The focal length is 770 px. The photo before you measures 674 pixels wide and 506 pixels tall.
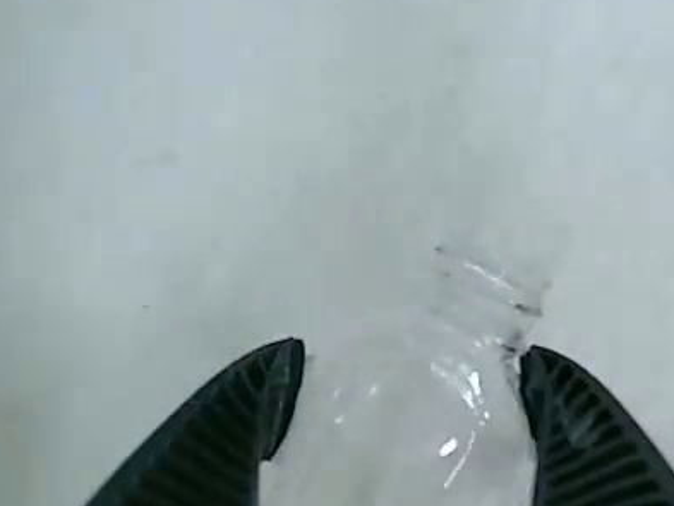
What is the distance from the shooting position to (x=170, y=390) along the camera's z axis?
0.215 m

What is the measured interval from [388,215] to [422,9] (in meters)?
0.075

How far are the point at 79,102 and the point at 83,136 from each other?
1.3cm

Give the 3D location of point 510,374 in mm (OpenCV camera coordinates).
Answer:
(47, 33, 206)

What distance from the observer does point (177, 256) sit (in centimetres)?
23.1

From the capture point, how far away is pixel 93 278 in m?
0.231

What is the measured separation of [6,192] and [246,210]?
0.073 m

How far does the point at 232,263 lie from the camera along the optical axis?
229 millimetres

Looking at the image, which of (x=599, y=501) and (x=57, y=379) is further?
(x=57, y=379)

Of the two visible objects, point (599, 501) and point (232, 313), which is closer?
point (599, 501)

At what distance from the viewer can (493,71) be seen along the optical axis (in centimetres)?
24.4

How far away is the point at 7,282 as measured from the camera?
233 mm

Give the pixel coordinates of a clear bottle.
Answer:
[403, 467]

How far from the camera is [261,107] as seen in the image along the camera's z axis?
249 mm

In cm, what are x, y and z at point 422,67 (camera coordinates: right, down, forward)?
(2.7, -5.9, 24.8)

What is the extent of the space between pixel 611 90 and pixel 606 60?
0.011 m

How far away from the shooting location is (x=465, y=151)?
23.4 cm
